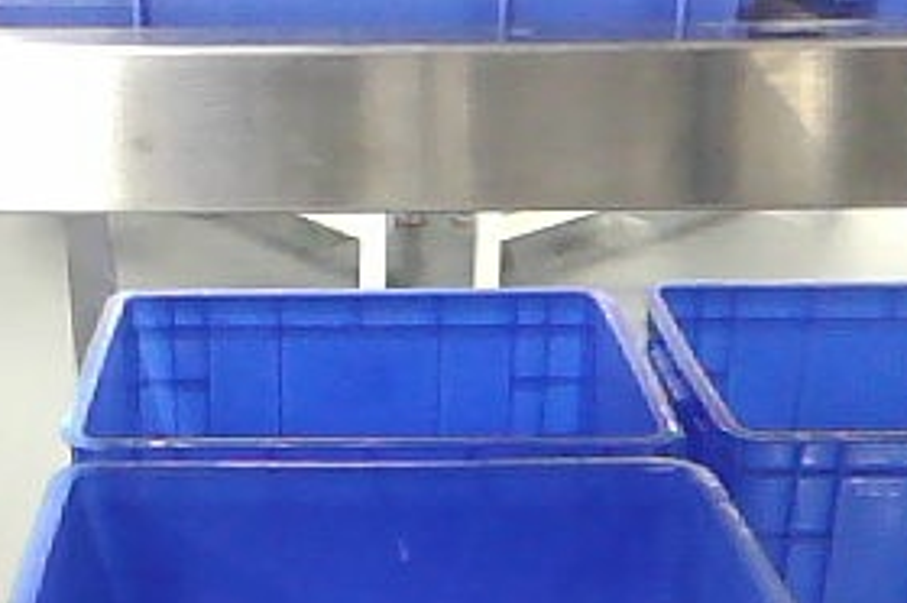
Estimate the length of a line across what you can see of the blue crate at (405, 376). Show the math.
True size: about 42.0 cm
Opposite edges: (82, 376), (652, 376)
Size in pixels = 652 - 82 = 570 px
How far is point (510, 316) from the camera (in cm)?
133.1
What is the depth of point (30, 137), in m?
0.557
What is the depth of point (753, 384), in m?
1.377
